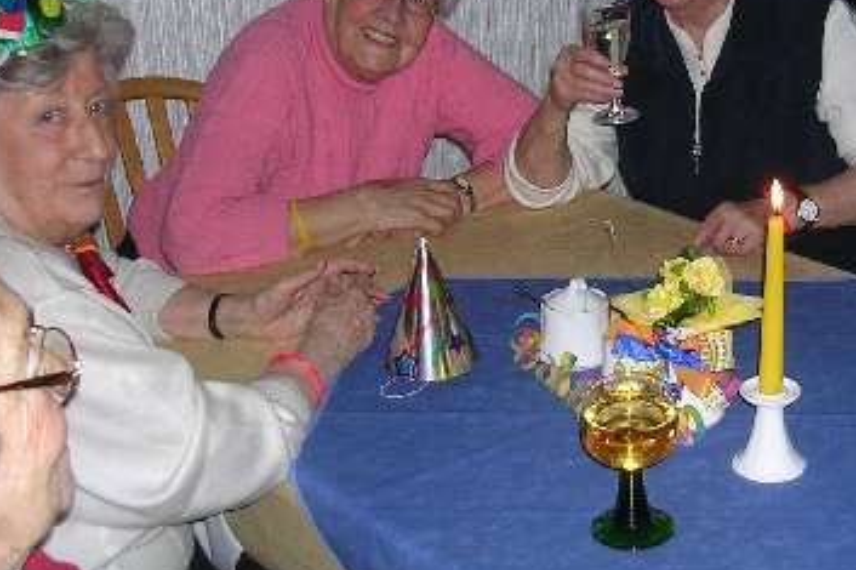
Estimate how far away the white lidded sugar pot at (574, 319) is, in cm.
175.7
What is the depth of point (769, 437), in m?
1.487
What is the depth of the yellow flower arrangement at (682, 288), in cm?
175.9
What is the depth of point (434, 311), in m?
1.771
